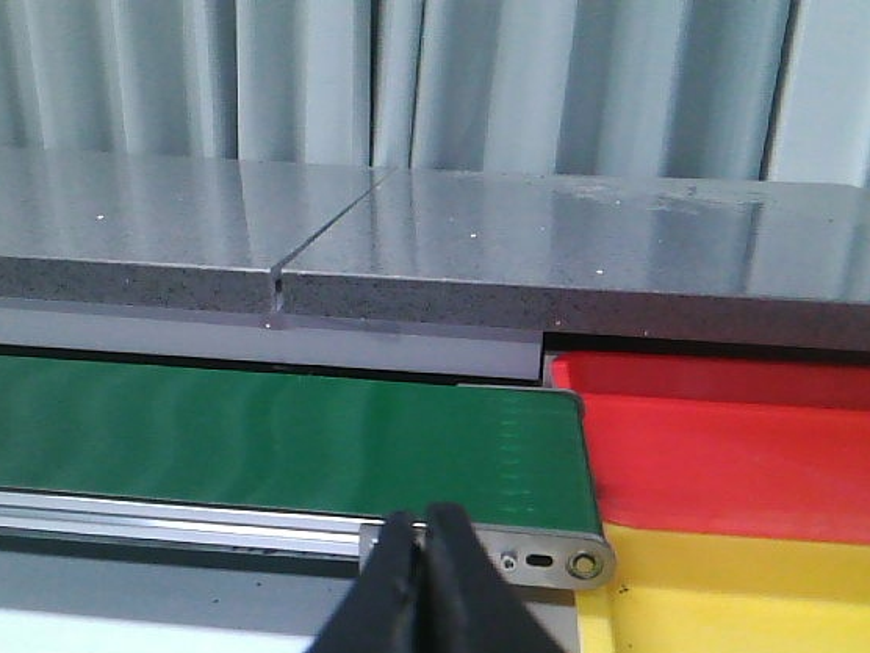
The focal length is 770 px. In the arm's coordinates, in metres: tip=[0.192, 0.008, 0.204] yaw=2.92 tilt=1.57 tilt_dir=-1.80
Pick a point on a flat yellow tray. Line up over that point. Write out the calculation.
Flat yellow tray: pixel (765, 641)
Going straight down, the gripper lands: below the picture
Offset right in the picture ≈ 0.160 m
Offset up in the picture ≈ 0.205 m
Picture right, in the arm's axes = (cos(yaw), sin(yaw)) = (cos(2.92), sin(2.92)) = (-0.976, 0.220)
Picture up, in the arm's axes = (-sin(yaw), cos(yaw)) = (-0.220, -0.976)
Move = offset right · picture right + offset up · picture up = 0.160 · (-0.976, 0.220) + 0.205 · (-0.220, -0.976) = (-0.201, -0.165) m
Goal = tip + move = (0.192, 0.008) + (-0.201, -0.165) = (-0.009, -0.157) m
Distance to move = √((-0.201)² + (-0.165)²) = 0.260 m
Lined up before moving (within 0.02 m)? 0.260 ≥ 0.02, so no
